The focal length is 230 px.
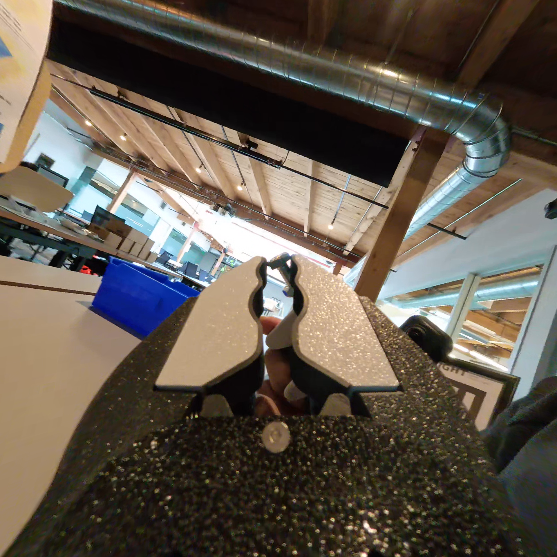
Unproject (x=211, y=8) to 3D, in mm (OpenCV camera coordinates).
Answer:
(-652, -2640, 2287)

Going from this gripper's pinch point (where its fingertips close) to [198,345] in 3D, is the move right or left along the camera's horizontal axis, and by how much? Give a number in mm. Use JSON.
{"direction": "left", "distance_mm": 25}

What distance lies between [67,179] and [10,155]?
7.739 feet

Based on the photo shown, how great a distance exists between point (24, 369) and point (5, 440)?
0.092 m

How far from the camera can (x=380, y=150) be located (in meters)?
2.164

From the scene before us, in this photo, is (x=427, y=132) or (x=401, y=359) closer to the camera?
(x=401, y=359)

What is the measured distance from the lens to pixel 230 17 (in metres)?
2.306

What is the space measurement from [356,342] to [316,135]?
2.612 m

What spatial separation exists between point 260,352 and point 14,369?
0.939ft

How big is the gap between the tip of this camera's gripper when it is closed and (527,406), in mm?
405

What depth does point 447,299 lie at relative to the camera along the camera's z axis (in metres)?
3.384

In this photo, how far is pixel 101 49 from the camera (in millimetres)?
2690

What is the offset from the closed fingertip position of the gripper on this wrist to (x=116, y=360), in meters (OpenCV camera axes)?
(-0.219, 0.121, 0.171)

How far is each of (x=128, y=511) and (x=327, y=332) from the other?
0.204 ft

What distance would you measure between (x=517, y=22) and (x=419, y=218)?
5.136ft

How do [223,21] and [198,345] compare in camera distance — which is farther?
[223,21]

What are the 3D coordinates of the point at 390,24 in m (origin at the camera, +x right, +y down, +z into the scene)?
(0.913, -2.077, 1.913)

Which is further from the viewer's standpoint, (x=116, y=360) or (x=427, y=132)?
(x=427, y=132)

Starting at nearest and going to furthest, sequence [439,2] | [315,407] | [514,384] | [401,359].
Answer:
[401,359], [315,407], [514,384], [439,2]

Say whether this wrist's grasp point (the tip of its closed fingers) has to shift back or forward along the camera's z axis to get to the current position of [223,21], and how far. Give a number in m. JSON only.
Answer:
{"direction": "forward", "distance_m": 1.714}

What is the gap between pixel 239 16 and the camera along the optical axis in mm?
2292

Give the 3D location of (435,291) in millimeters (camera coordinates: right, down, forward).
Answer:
(2573, 212, 3842)

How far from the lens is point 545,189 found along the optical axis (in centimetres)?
230.5

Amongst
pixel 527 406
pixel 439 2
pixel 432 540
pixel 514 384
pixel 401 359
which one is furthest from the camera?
pixel 439 2

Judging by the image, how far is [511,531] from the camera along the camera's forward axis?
4.2 cm

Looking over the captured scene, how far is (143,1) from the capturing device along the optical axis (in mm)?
1971

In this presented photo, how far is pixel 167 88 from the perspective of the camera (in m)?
2.520
